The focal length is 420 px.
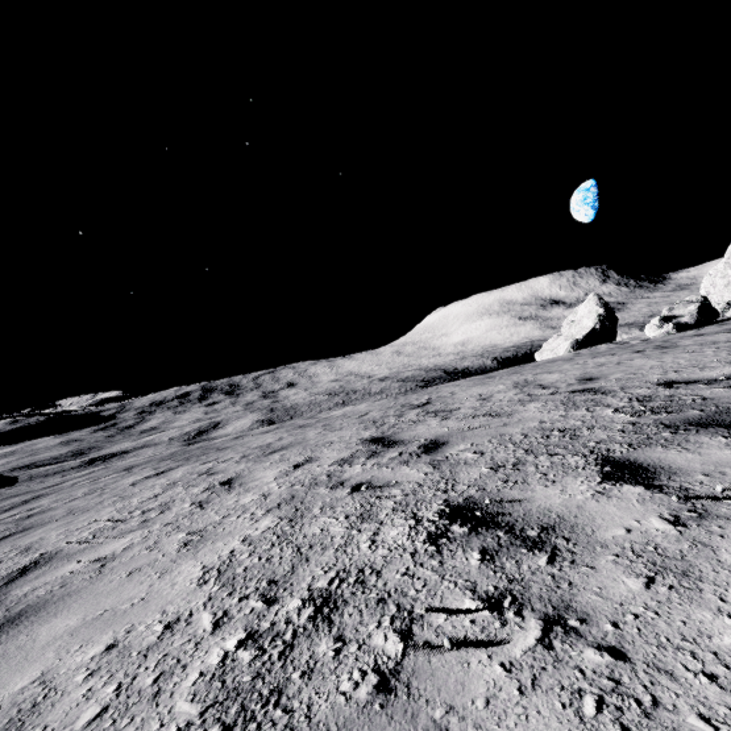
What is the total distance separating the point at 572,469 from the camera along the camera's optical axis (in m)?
2.90

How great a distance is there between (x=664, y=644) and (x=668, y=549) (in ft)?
1.79

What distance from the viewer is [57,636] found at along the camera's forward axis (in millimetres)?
2358

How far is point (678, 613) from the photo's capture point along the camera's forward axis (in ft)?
4.51

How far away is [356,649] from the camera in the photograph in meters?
1.63

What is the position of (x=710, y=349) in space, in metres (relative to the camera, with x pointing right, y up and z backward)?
(6.05, 0.27, -7.26)

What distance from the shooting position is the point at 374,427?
8157mm

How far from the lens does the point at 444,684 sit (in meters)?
1.36

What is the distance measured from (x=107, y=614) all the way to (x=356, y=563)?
1.45m

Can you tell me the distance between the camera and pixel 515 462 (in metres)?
3.36

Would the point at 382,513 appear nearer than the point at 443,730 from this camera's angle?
No

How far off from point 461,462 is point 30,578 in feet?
12.2

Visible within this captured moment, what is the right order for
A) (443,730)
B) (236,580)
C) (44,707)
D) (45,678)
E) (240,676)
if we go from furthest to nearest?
(236,580) > (45,678) > (44,707) > (240,676) > (443,730)

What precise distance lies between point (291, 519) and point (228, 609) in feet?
3.72

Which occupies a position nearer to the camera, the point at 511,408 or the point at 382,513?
the point at 382,513

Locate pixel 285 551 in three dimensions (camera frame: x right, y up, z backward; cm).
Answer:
(-50, -117, -273)

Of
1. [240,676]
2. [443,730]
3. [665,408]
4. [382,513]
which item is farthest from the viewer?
[665,408]

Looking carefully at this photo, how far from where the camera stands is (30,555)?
451 centimetres

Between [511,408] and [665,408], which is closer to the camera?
[665,408]

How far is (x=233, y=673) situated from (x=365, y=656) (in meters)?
0.53

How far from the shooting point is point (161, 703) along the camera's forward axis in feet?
5.33

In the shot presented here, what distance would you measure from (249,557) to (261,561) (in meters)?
0.15

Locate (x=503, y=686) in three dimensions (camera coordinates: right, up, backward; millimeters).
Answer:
(412, -954, -1290)
